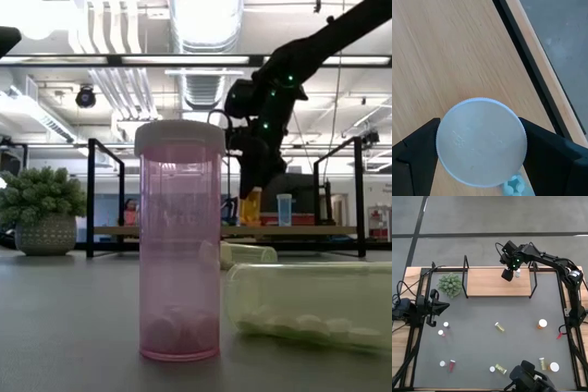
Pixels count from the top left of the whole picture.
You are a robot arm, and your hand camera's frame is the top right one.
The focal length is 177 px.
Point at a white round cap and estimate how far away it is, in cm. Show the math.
Pixel: (481, 141)
Edge pixels: (436, 142), (526, 142)
Size in the image = 526 - 436 = 90 px
True size ~ 4.3 cm
Depth = focal length * true size / size in the image = 177 * 4.3 / 90 = 8.5 cm
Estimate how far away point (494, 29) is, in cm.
16.0
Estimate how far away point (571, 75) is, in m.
0.984
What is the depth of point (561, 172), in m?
0.066
